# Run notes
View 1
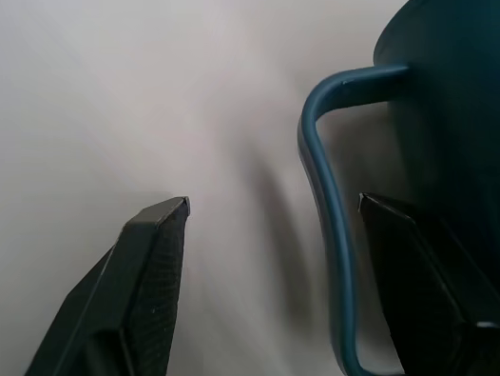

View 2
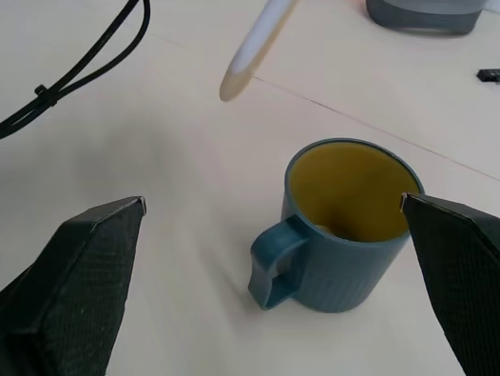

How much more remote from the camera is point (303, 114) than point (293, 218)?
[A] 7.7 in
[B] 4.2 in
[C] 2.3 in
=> A
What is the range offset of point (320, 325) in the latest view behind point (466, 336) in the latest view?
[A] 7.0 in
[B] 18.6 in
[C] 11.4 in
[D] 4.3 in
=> A
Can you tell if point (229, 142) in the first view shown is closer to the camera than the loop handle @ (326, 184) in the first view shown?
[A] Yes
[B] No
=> B
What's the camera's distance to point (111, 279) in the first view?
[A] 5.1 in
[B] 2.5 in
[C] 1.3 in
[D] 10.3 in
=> B
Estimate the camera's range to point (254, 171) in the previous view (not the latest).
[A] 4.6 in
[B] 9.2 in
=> A
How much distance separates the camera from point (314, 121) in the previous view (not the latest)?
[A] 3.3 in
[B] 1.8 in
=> A
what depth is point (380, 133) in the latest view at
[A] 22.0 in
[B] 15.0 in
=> B
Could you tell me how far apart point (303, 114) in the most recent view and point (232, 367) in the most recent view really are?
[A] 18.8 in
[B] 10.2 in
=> B
